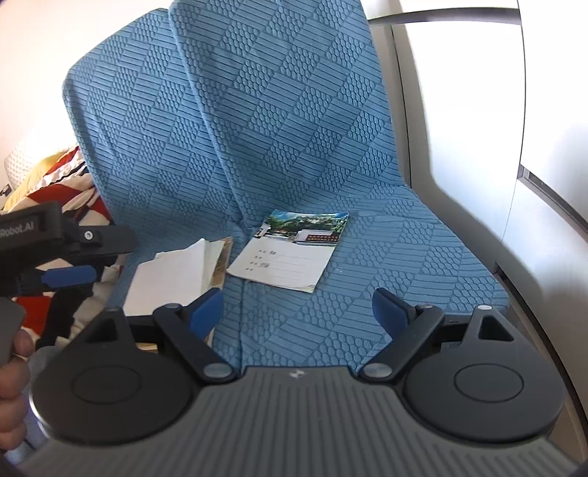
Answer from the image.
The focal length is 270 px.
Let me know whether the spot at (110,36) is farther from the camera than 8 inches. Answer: Yes
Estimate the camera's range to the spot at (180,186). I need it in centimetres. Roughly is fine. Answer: 57 centimetres
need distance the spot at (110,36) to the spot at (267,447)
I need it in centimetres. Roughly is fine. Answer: 69 centimetres
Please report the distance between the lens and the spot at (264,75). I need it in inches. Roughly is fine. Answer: 17 inches
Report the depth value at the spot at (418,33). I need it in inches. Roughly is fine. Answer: 15 inches
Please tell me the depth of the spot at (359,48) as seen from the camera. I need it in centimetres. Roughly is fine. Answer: 41 centimetres
